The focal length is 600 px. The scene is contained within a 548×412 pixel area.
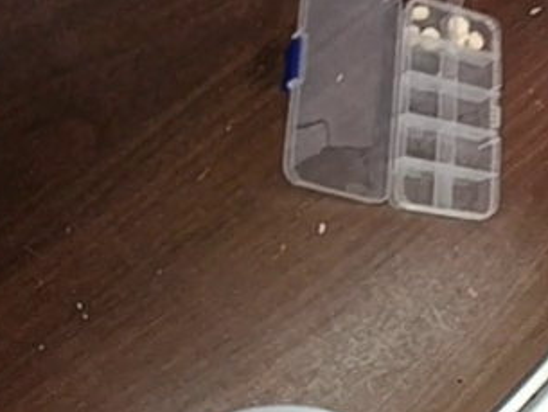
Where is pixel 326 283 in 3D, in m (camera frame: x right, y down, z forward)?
(0.028, 0.041, 0.321)

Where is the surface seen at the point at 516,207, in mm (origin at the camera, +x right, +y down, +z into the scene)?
(151, 3, 358)

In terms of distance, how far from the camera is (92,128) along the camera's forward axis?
0.984ft

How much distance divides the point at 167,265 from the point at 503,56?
9.87 inches

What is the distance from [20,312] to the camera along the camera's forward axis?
11.03 inches

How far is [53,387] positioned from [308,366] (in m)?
0.13

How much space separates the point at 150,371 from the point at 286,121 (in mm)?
150

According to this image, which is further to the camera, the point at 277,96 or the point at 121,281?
the point at 277,96

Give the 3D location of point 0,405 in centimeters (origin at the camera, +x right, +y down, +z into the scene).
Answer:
(-13.6, 10.1, 27.2)

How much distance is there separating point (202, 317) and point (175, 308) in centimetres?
1.4

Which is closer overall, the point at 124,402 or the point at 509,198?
the point at 124,402

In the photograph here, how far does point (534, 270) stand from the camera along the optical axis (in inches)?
14.01

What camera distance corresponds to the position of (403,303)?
1.086 ft

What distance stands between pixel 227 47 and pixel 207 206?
0.09 m

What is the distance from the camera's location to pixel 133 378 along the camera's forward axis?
0.953 ft

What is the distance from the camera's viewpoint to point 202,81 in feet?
1.04

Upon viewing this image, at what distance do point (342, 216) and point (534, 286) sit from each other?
137 mm

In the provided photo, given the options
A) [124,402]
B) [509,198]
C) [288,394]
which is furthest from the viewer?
[509,198]

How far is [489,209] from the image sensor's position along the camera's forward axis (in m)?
0.34

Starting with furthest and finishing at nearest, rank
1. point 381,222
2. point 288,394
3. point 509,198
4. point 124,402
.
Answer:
point 509,198 → point 381,222 → point 288,394 → point 124,402

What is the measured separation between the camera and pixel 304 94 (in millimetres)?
320

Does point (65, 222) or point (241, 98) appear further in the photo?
point (241, 98)

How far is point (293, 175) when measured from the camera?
11.73 inches
